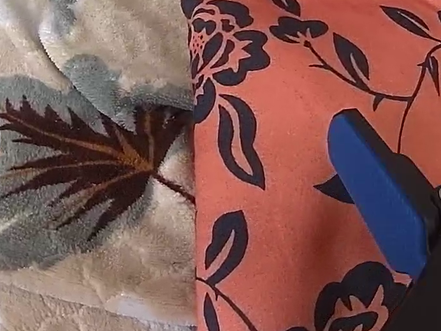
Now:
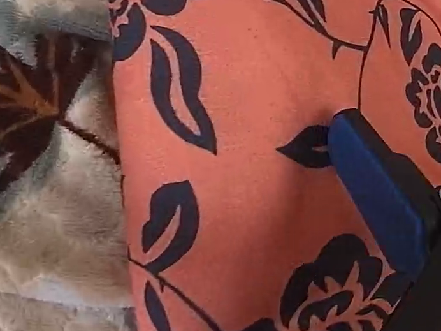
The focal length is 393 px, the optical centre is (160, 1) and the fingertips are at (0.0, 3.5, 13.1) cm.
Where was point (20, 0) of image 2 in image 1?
[121, 79]
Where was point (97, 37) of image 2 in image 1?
[184, 107]
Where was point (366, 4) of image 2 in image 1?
[415, 58]
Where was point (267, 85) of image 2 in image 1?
[308, 135]
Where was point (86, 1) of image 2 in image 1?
[176, 78]
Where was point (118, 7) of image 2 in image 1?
[197, 81]
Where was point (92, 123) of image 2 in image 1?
[179, 176]
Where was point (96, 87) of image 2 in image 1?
[183, 148]
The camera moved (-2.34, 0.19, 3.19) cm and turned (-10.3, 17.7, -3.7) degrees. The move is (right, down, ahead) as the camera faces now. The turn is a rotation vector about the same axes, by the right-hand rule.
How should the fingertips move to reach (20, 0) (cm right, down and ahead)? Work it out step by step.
Same point in image 1: (121, 79)
Lens distortion: too large to triangulate
Depth by eye ≈ 15.4 cm
Right of the camera ≈ -5.8 cm
Down from the camera ≈ 0.0 cm
From the fingertips = (right, down, depth) - fingertips = (-5.8, 0.0, 15.4) - (0.0, 3.5, 13.1) = (-5.8, -3.5, 2.3) cm
Between the fingers? no
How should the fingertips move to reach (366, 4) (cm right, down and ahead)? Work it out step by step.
Same point in image 1: (415, 58)
Lens distortion: too large to triangulate
Depth by eye ≈ 14.4 cm
Right of the camera ≈ 8.4 cm
Down from the camera ≈ 0.1 cm
From the fingertips = (right, down, depth) - fingertips = (8.4, 0.1, 14.4) - (0.0, 3.5, 13.1) = (8.4, -3.4, 1.3) cm
Between the fingers? no
